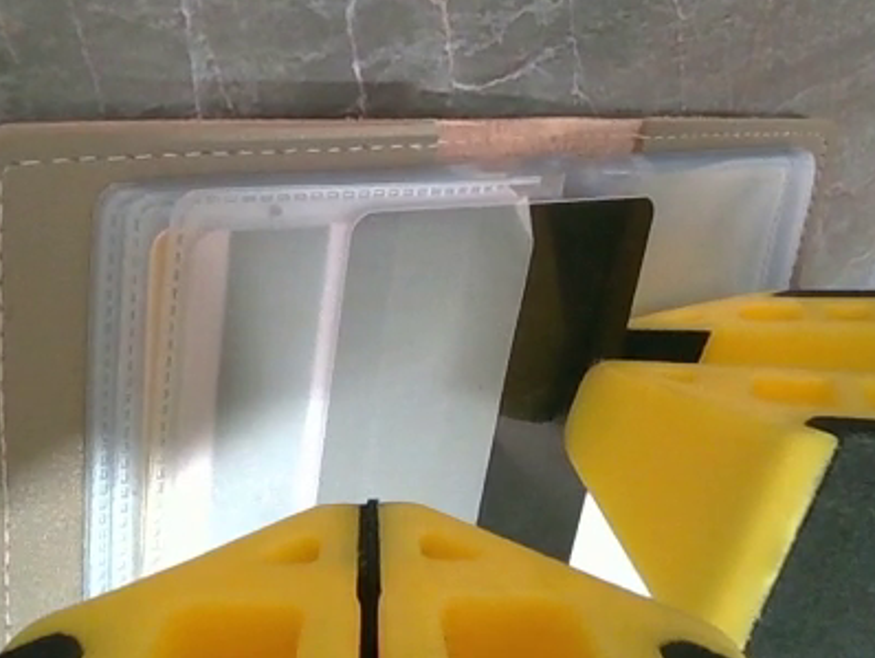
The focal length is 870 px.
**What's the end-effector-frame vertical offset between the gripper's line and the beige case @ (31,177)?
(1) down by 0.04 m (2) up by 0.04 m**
(2)

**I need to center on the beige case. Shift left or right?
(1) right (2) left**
(2)

